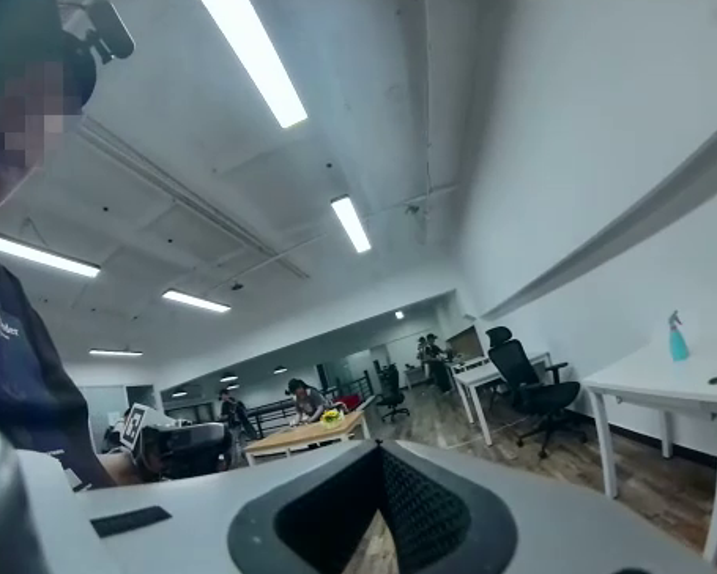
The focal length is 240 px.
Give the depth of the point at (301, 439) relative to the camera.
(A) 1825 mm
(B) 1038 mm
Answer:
A
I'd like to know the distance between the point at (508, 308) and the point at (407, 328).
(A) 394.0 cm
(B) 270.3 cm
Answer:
B
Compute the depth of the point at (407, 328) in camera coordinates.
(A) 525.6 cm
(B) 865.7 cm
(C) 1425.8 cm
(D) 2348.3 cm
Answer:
A
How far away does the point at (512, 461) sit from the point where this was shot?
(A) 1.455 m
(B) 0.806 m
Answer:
A
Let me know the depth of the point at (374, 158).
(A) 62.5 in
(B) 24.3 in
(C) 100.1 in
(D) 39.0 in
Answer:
C
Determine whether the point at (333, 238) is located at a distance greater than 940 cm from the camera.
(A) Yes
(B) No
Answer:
B
